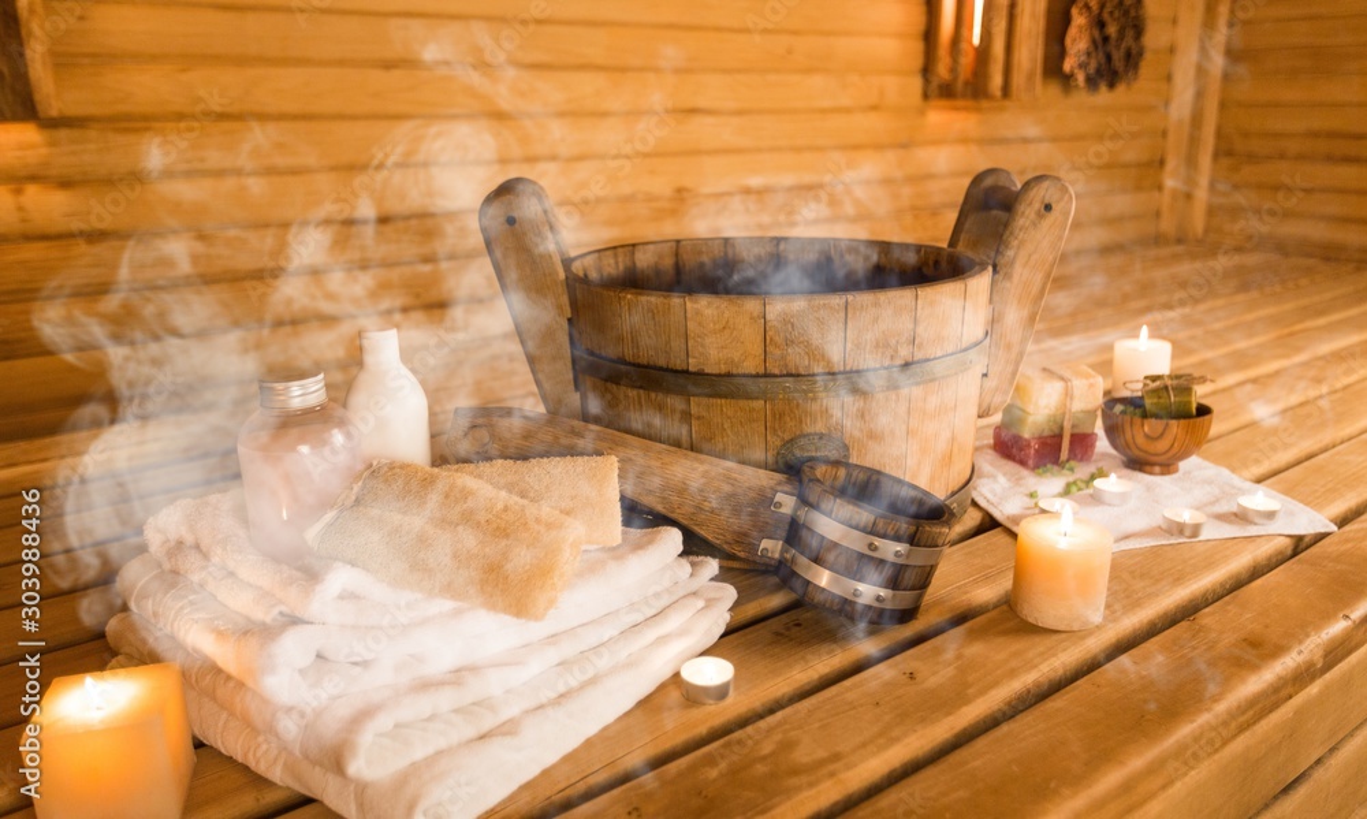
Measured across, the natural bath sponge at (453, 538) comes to 3.2 in.
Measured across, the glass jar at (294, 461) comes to 3.3 in.
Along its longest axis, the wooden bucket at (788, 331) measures 16.2 in.
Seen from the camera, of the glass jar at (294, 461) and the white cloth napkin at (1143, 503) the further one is the white cloth napkin.
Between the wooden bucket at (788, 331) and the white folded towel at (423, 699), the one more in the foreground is the white folded towel.
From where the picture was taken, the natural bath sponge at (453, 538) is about 33.2 in away.
